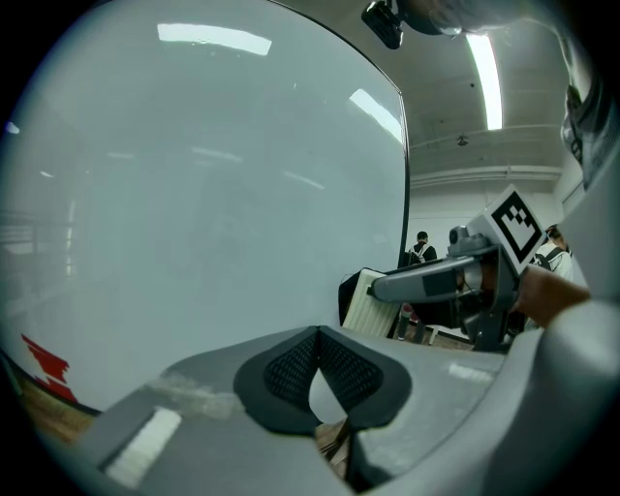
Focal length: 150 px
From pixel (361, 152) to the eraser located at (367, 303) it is 9.5 inches.
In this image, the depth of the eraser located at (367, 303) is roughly 5.4 inches.
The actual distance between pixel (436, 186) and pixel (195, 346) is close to 149.0 inches.
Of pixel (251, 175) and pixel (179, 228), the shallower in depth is pixel (179, 228).
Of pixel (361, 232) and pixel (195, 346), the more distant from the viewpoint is pixel (361, 232).
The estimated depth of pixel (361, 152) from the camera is 8.7 inches.
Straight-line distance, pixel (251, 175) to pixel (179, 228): 3.5 inches.
